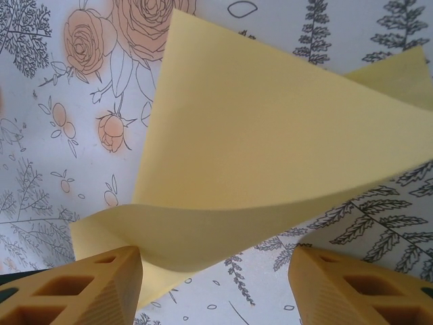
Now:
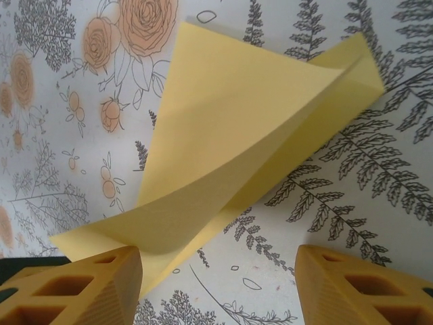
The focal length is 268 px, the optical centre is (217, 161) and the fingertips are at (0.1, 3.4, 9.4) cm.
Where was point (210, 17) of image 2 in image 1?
[248, 9]
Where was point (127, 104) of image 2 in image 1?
[133, 120]
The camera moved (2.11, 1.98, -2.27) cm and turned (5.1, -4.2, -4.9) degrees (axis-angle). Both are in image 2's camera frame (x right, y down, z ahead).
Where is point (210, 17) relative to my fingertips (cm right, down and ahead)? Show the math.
Same point in image 1: (248, 9)
Lens distortion: small
Without the rotation = (248, 9) rotated by (-5.1, 4.2, 4.9) degrees = (278, 41)
Disparity in x = 278 − 210 = 68 px
Pixels from centre = 278 − 217 = 61 px
Depth = (focal length × move right − pixels from centre × move ahead) ÷ disparity = (268 × 2.11 − 61 × (-2.27)) ÷ 68 = (565.48 − (-138.47)) ÷ 68 = 703.95 ÷ 68 = 10.4 cm
Right of the camera = (x − centre x) × depth ÷ focal length = (210 − 217) × 10.4 ÷ 268 = -0.3 cm
Down from the camera = (y − centre y) × depth ÷ focal length = (17 − 161) × 10.4 ÷ 268 = -5.6 cm
From the fingertips = (right, down, depth) − fingertips = (-0.3, -5.6, 10.4) − (0.1, 3.4, 9.4) = (-0.4, -9.0, 1.0) cm
If I closed now, would that point be between the fingertips? no
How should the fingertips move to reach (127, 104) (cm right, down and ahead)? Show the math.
Same point in image 1: (133, 120)
Lens distortion: small
Without the rotation = (133, 120) rotated by (-5.1, 4.2, 4.9) degrees = (158, 139)
Disparity in y = 139 − 104 = 35 px
Pixels from centre = 139 − 161 = -22 px
Depth = (focal length × move down − pixels from centre × move ahead) ÷ disparity = (268 × 1.98 − (-22) × (-2.27)) ÷ 35 = (530.64 − 49.94) ÷ 35 = 480.7 ÷ 35 = 13.7 cm
Right of the camera = (x − centre x) × depth ÷ focal length = (127 − 217) × 13.7 ÷ 268 = -4.6 cm
Down from the camera = (y − centre y) × depth ÷ focal length = (104 − 161) × 13.7 ÷ 268 = -2.9 cm
From the fingertips = (right, down, depth) − fingertips = (-4.6, -2.9, 13.7) − (0.1, 3.4, 9.4) = (-4.7, -6.3, 4.3) cm
If I closed now, would that point be between the fingertips? no
